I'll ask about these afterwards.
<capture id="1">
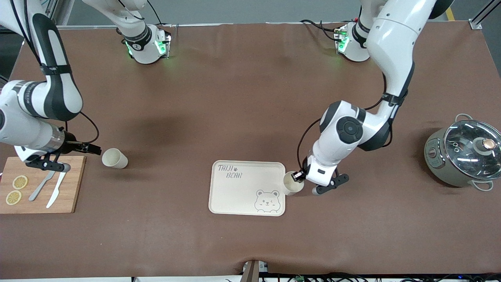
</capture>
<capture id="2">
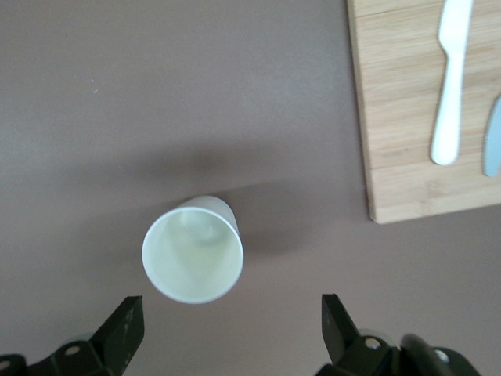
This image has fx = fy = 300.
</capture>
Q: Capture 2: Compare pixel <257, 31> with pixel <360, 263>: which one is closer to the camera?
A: Pixel <257, 31>
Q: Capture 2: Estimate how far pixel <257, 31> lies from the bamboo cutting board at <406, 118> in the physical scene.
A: ~15.4 cm
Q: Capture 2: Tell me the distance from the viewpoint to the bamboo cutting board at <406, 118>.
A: ~27.1 cm
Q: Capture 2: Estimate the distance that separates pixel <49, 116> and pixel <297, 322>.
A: ~32.1 cm
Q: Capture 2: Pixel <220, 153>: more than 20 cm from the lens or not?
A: Yep
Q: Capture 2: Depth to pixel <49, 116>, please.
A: ~28.0 cm
